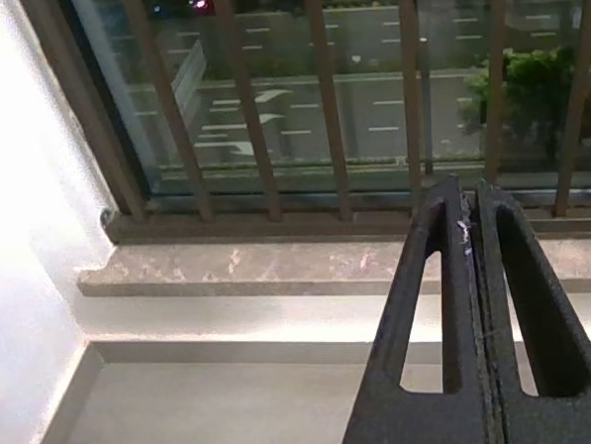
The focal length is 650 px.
<question>Estimate depth: the point at x=257, y=291. Reply in plain English.</question>
<answer>The depth of the point at x=257, y=291 is 115.1 cm.</answer>
<question>checking depth order, the point at x=469, y=81 or the point at x=86, y=166 nearer the camera? Reply in plain English.</question>
<answer>Of the point at x=469, y=81 and the point at x=86, y=166, the lower depth value goes to the point at x=469, y=81.</answer>
<question>How much distance separates the camera from the point at x=395, y=135? Reply in plain English.</question>
<answer>From the lens, the point at x=395, y=135 is about 102.7 cm away.</answer>
